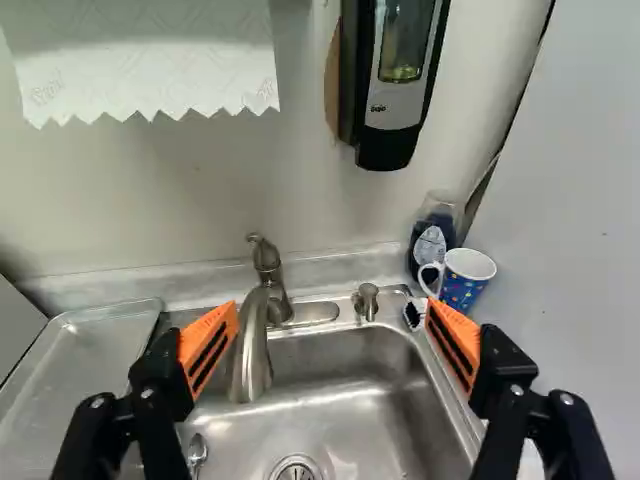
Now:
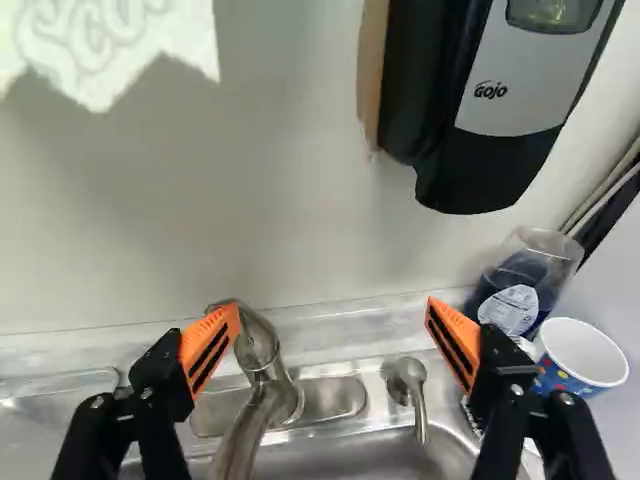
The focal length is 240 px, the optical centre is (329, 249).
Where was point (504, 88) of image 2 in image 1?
[384, 107]
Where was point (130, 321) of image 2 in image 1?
[174, 261]
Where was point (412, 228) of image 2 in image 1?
[365, 192]
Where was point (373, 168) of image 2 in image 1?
[337, 152]
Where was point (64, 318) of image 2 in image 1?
[126, 257]
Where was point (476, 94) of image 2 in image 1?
[371, 110]
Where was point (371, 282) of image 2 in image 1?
[342, 233]
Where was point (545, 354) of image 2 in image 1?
[446, 266]
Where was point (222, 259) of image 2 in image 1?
[242, 212]
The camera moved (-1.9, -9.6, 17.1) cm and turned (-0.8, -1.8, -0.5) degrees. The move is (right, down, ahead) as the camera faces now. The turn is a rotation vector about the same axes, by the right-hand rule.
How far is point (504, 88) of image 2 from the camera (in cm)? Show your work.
Same point in image 1: (384, 107)
Lens distortion: small
Without the rotation = (384, 107) rotated by (0.8, 1.8, 0.5) degrees = (394, 102)
Parallax in x = 394 - 504 = -110 px
Pixels from centre = 394 - 329 = 65 px
Depth = (focal length * move right - pixels from centre * move ahead) / parallax = (240 * (-1.9) - 65 * 17.1) / (-110) = (-456 - 1111.5) / (-110) = -1567.5 / (-110) = 14.2 cm
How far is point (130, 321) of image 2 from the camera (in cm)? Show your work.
Same point in image 1: (174, 261)
Lens distortion: small
Without the rotation = (174, 261) rotated by (0.8, 1.8, 0.5) degrees = (184, 256)
Parallax in y = 256 - 321 = -65 px
Pixels from centre = 256 - 249 = 7 px
Depth = (focal length * move down - pixels from centre * move ahead) / parallax = (240 * (-9.6) - 7 * 17.1) / (-65) = (-2304 - 119.7) / (-65) = -2423.7 / (-65) = 37.3 cm
